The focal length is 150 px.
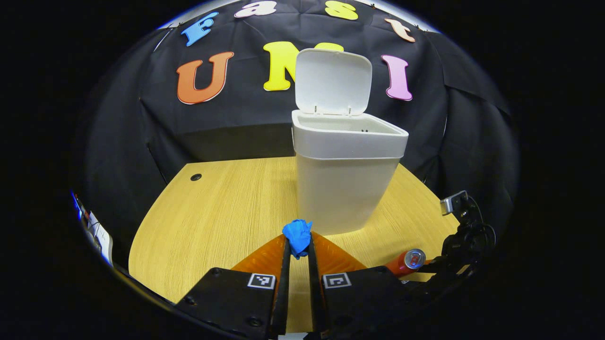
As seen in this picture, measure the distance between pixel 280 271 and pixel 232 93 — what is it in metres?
0.627

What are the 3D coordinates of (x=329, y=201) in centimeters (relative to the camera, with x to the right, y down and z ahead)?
(4.5, 5.4, 23.8)

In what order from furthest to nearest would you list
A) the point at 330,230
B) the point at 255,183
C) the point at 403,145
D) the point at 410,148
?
the point at 410,148, the point at 255,183, the point at 330,230, the point at 403,145

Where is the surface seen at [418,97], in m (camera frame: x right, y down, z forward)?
(0.597, -0.439, 0.505)

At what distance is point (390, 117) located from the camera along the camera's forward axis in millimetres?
572

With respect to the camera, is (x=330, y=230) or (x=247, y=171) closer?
(x=330, y=230)

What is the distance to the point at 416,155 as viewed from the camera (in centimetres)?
68.6

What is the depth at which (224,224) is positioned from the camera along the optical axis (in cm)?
30.5

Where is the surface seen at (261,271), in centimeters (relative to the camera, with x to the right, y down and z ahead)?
(-2.5, 7.0, 7.3)

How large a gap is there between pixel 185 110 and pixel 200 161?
0.946ft

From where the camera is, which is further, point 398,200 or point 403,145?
point 398,200

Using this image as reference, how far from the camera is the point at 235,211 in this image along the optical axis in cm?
34.4

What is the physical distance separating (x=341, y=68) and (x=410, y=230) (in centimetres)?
46.9

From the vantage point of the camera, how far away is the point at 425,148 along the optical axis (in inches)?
26.11

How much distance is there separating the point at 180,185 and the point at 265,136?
1.311 ft

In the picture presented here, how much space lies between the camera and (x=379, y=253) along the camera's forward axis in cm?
24.4

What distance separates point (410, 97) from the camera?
19.98 inches

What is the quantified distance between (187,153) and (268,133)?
1.360ft

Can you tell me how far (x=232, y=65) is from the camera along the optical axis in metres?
0.405

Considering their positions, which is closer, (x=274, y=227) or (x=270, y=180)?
(x=274, y=227)

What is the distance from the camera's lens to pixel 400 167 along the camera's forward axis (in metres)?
0.588

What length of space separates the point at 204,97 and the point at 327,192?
61.6 cm

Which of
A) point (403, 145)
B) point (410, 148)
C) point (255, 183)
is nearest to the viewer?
point (403, 145)
